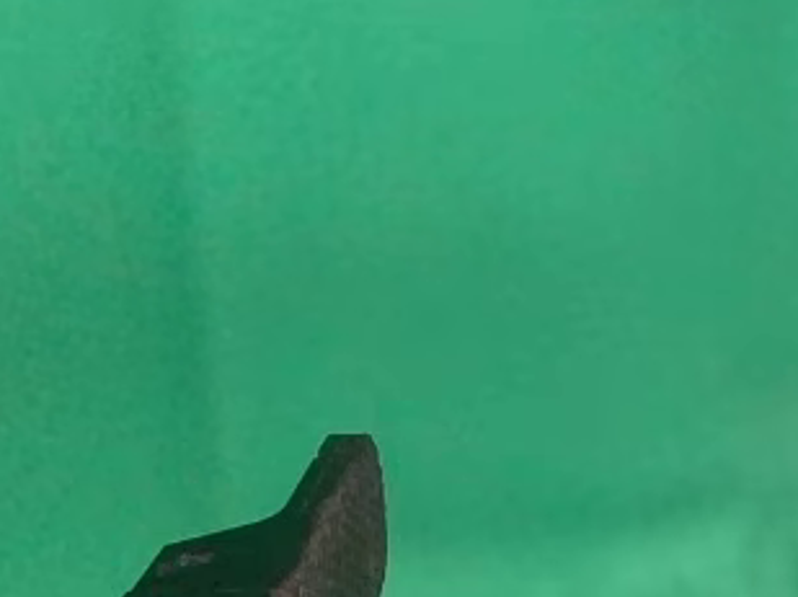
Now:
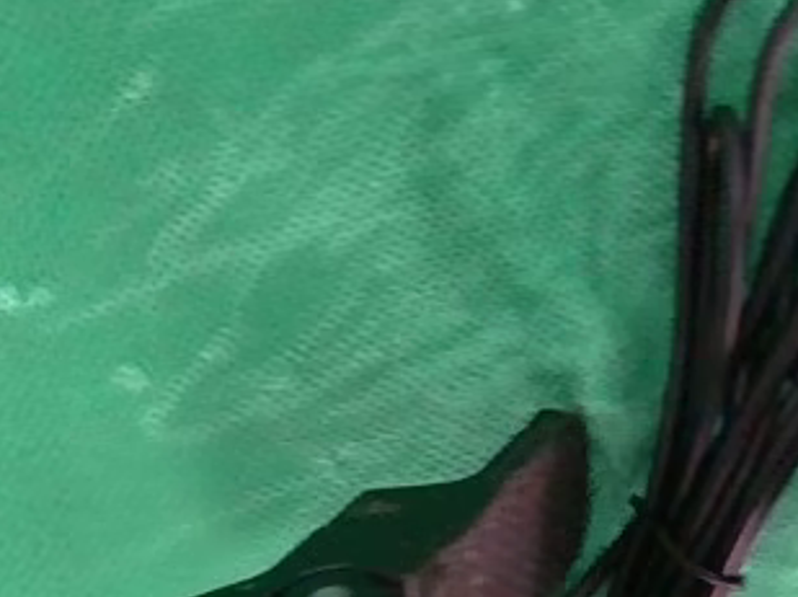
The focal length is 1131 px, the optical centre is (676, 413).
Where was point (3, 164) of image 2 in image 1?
[548, 576]
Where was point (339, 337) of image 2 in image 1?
out of view
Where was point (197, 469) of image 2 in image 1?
out of view
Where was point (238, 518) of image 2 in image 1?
out of view
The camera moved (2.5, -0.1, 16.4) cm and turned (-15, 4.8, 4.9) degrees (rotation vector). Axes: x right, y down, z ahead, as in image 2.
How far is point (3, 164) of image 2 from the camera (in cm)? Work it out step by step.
In image 1: (548, 576)
Lens distortion: small
Corrected for the turn = (548, 576) rotated by (15, -4.8, -4.9) degrees = (453, 293)
Shift in x = 453 - 3 = 450 px
Pixels from centre = 453 - 676 = -223 px
Depth = (focal length × move right - pixels from centre × move ahead) / shift = (1131 × 2.5 - (-223) × 16.4) / 450 = (2827.5 - (-3657.2)) / 450 = 6484.7 / 450 = 14.4 cm
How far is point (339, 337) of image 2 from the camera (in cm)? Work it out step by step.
In image 1: out of view, so can't triangulate
Estimated depth ≈ 15.5 cm
